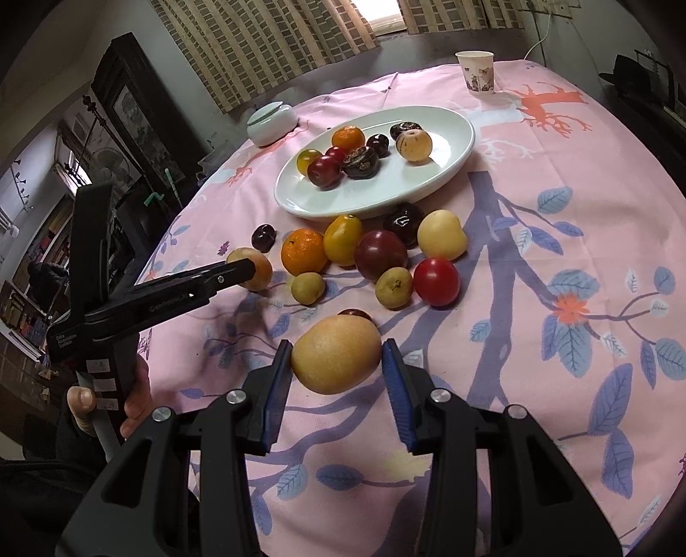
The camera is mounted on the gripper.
How much is the width of the yellow-orange pear-like fruit at pixel [336, 354]?
4.2 centimeters
How far does the camera sit from the yellow-orange pear-like fruit at pixel [336, 354]?
10.3 centimeters
